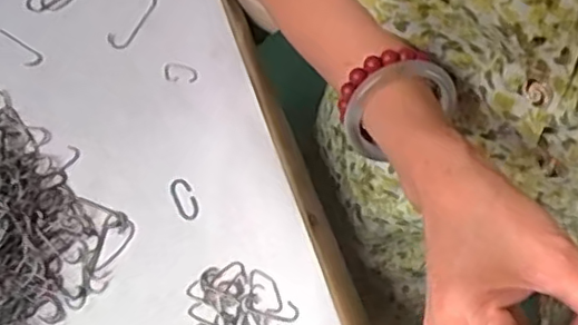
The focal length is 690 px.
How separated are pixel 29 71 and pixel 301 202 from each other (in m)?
0.213

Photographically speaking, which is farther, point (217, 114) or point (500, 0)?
point (217, 114)

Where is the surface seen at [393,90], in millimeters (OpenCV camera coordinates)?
(54, -37, 351)

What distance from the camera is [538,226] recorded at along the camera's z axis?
0.933 feet

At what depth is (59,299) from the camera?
1.446 ft

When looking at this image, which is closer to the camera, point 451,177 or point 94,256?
point 451,177

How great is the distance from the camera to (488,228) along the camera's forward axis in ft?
0.933

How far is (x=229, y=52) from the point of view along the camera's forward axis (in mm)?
479

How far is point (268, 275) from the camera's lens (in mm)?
435

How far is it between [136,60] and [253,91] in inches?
3.51

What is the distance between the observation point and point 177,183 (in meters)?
0.458

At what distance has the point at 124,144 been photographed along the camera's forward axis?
47.0 cm

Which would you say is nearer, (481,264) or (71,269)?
(481,264)

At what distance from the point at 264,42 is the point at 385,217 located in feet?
0.560

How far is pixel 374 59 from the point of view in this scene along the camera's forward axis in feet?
1.177

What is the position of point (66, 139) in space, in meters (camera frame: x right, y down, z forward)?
(-0.152, -0.016, 0.472)

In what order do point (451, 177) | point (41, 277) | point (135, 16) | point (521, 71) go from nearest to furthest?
point (451, 177)
point (521, 71)
point (41, 277)
point (135, 16)

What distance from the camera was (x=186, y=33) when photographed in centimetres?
49.5

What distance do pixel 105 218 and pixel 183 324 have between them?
0.086 metres

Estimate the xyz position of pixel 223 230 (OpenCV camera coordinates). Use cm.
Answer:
(-4.2, 4.4, 44.7)

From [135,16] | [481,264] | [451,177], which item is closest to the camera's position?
[481,264]

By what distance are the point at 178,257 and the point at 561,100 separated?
250 mm

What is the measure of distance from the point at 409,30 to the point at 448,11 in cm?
2.7
